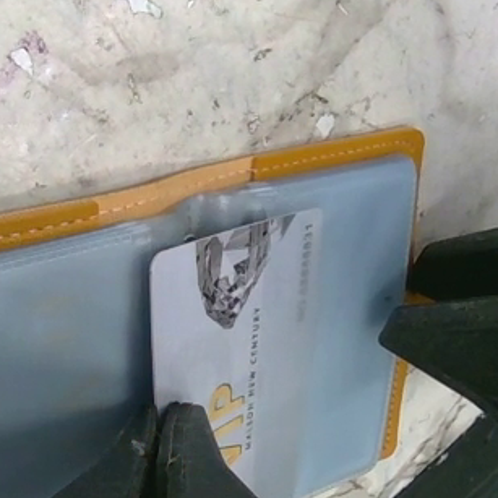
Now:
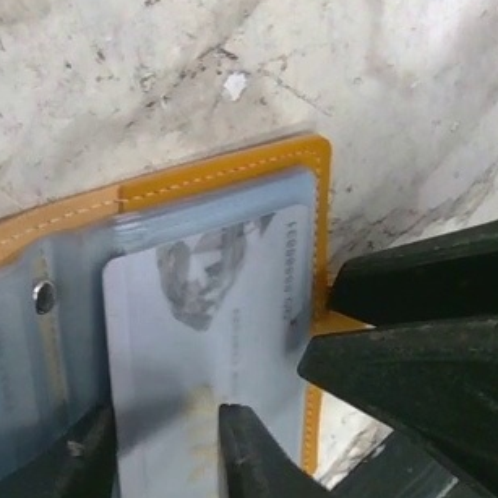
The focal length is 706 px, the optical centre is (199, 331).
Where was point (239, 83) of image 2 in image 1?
[328, 123]
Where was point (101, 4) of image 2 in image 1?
[218, 61]
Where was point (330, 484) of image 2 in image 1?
[397, 488]
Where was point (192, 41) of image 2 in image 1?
[291, 88]
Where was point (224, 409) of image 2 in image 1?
moved
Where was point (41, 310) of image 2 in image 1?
moved
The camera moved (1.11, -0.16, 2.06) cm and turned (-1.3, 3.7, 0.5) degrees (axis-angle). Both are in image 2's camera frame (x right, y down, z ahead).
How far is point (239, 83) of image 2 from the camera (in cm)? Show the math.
Match in image 1: (328, 123)
Lens distortion: small
Without the rotation = (328, 123) rotated by (1.3, -3.7, -0.5) degrees = (280, 107)
Parallax in x = 280 − 239 = 41 px
Pixels from centre = 280 − 199 = 81 px
Depth = (focal length × move right − pixels from centre × move ahead) / parallax = (706 × 1.11 − 81 × 2.06) / 41 = (783.66 − 166.86) / 41 = 616.8 / 41 = 15.0 cm
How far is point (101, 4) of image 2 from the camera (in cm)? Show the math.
Match in image 1: (218, 61)
Lens distortion: small
Without the rotation = (218, 61) rotated by (1.3, -3.7, -0.5) degrees = (170, 42)
Parallax in x = 170 − 101 = 69 px
Pixels from centre = 170 − 199 = -29 px
Depth = (focal length × move right − pixels from centre × move ahead) / parallax = (706 × 1.11 − (-29) × 2.06) / 69 = (783.66 − (-59.74)) / 69 = 843.4 / 69 = 12.2 cm
